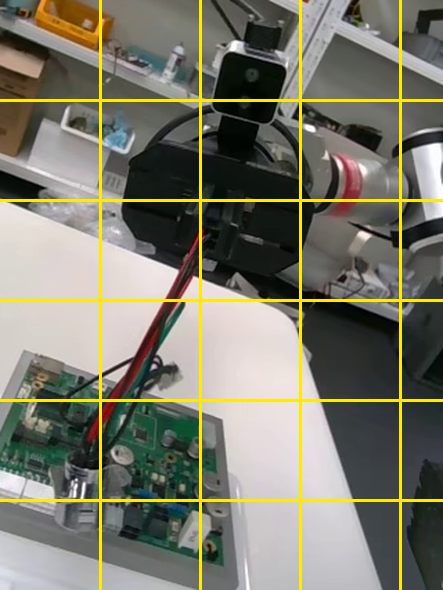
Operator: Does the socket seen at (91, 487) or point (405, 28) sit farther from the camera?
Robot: point (405, 28)
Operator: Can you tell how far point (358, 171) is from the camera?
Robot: about 53.0 cm
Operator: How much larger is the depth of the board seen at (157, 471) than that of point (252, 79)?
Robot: about 10.5 cm
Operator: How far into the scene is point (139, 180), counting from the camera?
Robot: about 33.5 cm
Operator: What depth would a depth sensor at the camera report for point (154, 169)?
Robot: about 33.1 cm
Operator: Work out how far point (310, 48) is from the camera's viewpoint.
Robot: about 255.4 cm
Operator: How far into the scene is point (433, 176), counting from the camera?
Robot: about 54.6 cm
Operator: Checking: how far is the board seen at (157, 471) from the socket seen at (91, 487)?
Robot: about 6.2 cm
